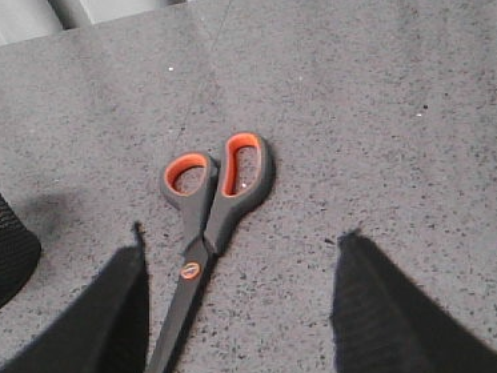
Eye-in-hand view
How much further along its pointing direction must the tool tip go to reach the level of the scissors at 211,211? Roughly is fine. Reply in plain English. -> Depth-wise, along the approach, the scissors at 211,211 lies in front of the fingers by 10 inches.
Does aligning the hand with the scissors at 211,211 involve moving right? -> No
